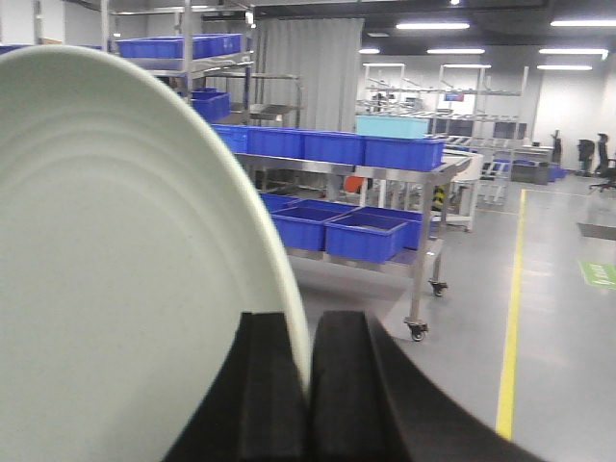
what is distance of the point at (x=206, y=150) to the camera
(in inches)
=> 5.5 in
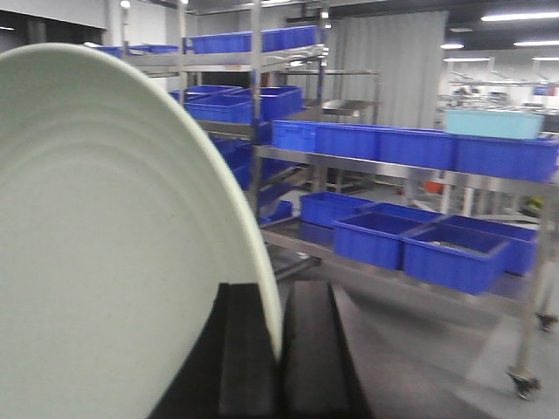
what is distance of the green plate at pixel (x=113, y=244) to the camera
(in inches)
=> 6.4 in
